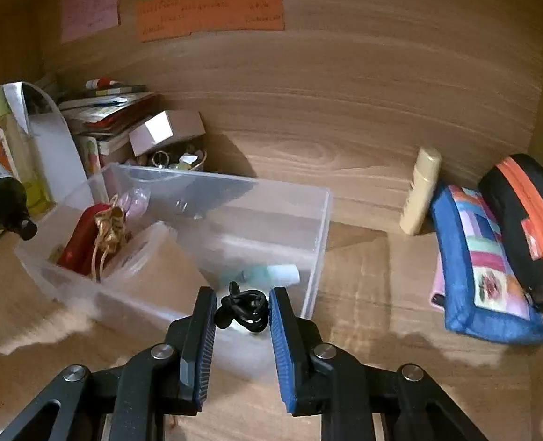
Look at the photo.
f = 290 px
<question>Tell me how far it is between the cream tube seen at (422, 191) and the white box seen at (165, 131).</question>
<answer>Approx. 294 mm.</answer>
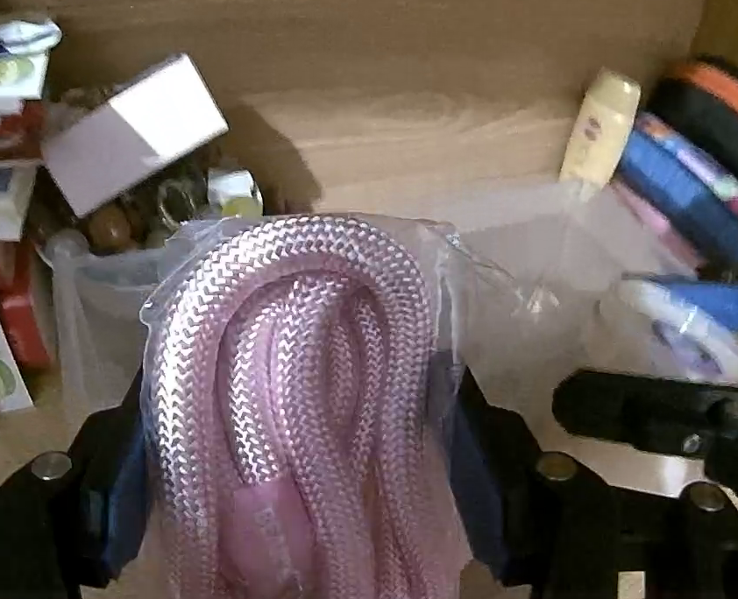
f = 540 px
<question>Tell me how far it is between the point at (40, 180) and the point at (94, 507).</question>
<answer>Approx. 165 mm.</answer>
